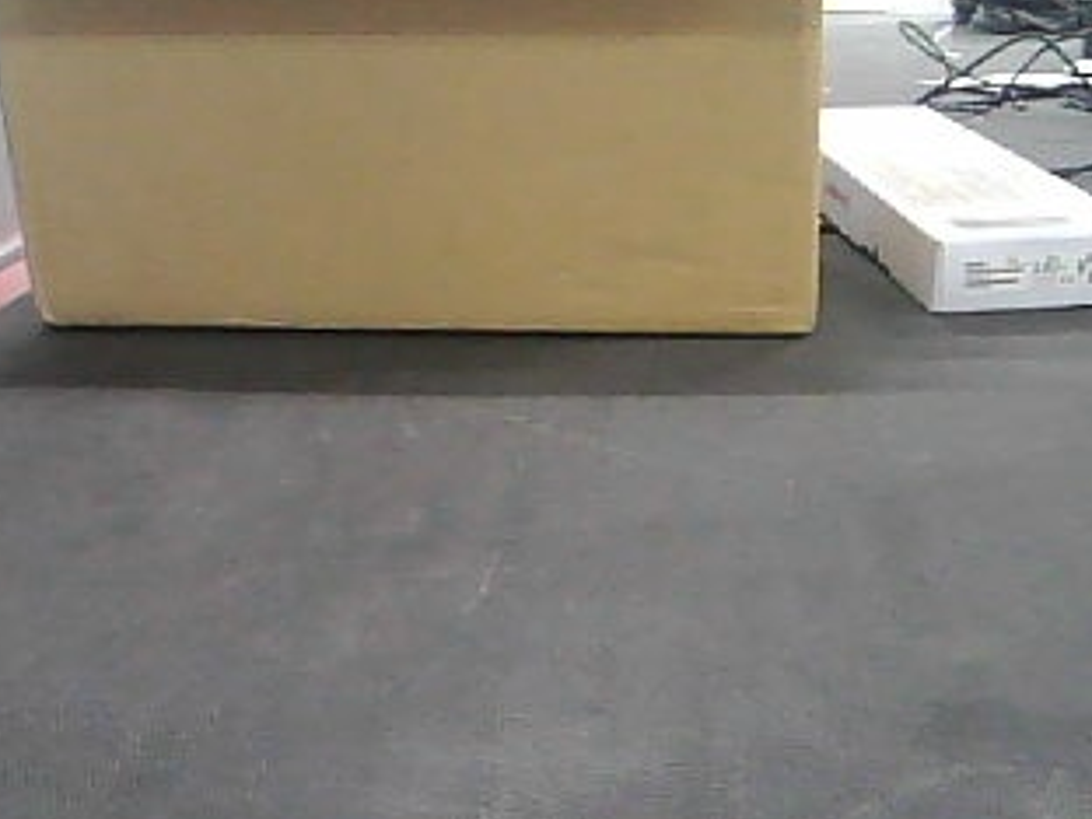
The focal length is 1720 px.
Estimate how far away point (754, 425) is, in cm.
82.6
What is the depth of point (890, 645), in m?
0.59
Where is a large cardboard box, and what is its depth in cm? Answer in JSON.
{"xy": [407, 96], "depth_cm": 92.4}
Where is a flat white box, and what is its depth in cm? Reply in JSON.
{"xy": [981, 211], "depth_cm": 108.8}
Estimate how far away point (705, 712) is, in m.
0.54
